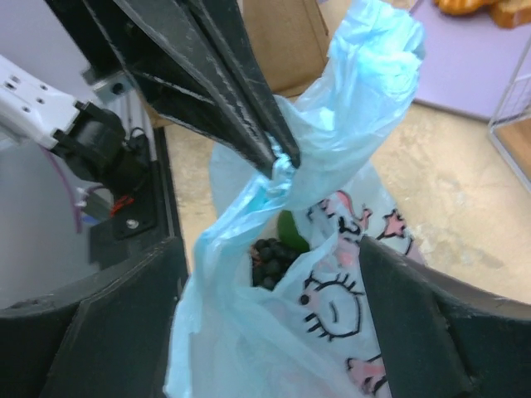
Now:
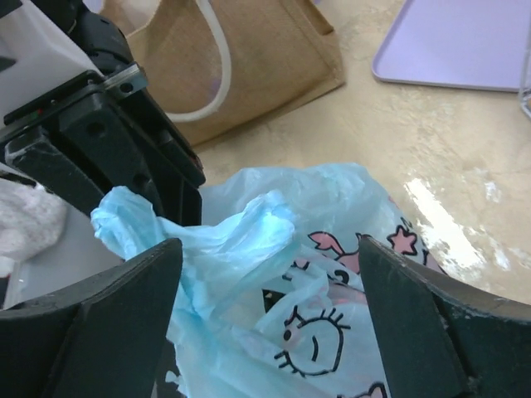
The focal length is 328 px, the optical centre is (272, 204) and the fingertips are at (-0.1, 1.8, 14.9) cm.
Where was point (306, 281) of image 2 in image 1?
[319, 240]
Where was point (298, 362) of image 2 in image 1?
[327, 324]
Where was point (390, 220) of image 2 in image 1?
[387, 203]
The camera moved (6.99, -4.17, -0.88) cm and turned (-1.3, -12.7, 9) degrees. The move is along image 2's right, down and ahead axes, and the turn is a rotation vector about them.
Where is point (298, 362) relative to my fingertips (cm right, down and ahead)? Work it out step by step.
Match in image 1: (327, 324)
Lens distortion: small
With the camera's turn undone = (327, 324) rotated by (1.3, 12.7, -9) degrees = (424, 307)
Disparity in x = 424 - 298 = 126 px
Pixels from centre = 424 - 272 = 152 px
Depth = (focal length * move right - pixels from centre * move ahead) / disparity = (328 * 6.99 - 152 * (-0.88)) / 126 = (2292.72 - (-133.76)) / 126 = 2426.48 / 126 = 19.3 cm
Right of the camera ≈ 1.5 cm
Down from the camera ≈ 9.4 cm
Offset = (right, down, depth) - fingertips = (1.5, 9.4, 19.3) - (-0.1, 1.8, 14.9) = (1.6, 7.6, 4.4) cm
Between the fingers? no
